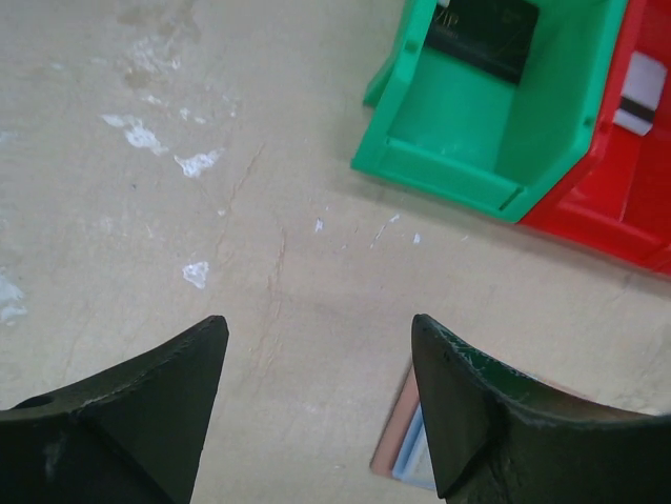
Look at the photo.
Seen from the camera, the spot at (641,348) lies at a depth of 13.0 inches.
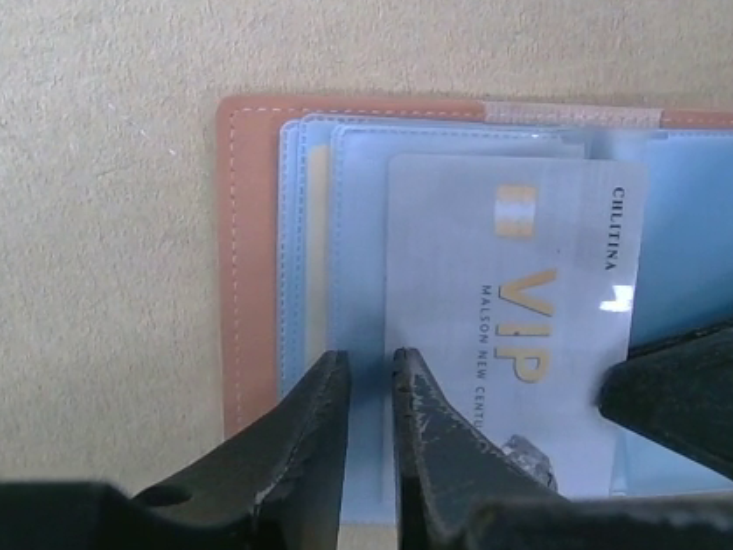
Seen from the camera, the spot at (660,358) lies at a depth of 5.6 inches.
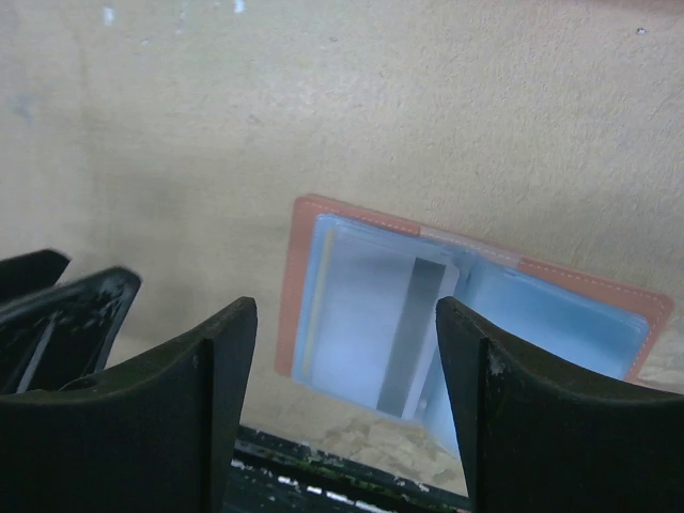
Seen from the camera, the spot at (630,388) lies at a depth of 2.8 inches.
